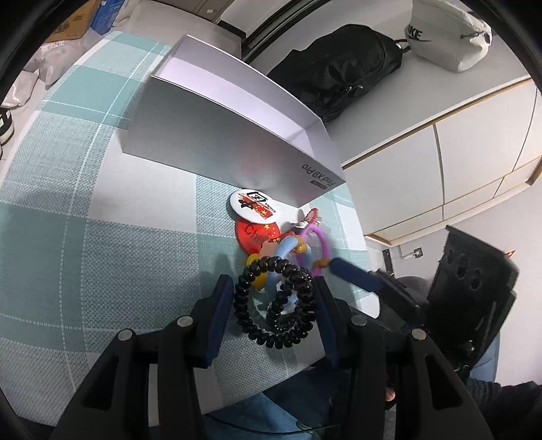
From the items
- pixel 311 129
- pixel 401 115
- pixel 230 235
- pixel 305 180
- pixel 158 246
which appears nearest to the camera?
pixel 158 246

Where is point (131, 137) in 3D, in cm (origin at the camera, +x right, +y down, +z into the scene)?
(-8.7, -5.8, 9.9)

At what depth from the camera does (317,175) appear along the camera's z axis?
170 mm

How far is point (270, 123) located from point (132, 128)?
163mm

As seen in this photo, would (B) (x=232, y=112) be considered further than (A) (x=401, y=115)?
No

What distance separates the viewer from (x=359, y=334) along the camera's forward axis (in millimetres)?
67

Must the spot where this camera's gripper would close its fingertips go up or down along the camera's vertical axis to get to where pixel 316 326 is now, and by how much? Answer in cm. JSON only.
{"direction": "down", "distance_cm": 5.4}

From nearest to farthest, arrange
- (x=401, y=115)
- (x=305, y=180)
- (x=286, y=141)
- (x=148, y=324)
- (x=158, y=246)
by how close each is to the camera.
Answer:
(x=148, y=324) < (x=158, y=246) < (x=286, y=141) < (x=305, y=180) < (x=401, y=115)

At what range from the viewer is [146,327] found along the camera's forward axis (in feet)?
0.288

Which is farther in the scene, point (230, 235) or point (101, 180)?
point (230, 235)

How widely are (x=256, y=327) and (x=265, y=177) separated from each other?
113 millimetres

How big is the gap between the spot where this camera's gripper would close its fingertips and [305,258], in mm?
50

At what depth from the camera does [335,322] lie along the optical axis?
77 millimetres

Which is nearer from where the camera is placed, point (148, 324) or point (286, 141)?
point (148, 324)

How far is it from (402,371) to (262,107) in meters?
0.242

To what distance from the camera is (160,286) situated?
103 millimetres

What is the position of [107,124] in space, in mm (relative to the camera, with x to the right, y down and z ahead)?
(-119, -77, 102)

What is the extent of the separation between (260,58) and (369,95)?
3.219 ft

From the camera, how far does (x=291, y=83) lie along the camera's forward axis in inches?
18.28

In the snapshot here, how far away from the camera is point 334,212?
286mm

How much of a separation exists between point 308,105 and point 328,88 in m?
0.077

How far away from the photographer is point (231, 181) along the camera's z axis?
166mm

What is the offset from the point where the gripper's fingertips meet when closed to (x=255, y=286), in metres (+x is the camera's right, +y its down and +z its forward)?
(-0.009, 0.001, 0.000)

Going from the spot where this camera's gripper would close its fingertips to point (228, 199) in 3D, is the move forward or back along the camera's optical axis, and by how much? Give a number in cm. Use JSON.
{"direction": "forward", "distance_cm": 3.2}

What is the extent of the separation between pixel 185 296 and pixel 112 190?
7.9 cm

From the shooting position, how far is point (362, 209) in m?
0.836

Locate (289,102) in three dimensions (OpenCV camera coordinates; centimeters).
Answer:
(2.0, -13.9, 19.4)
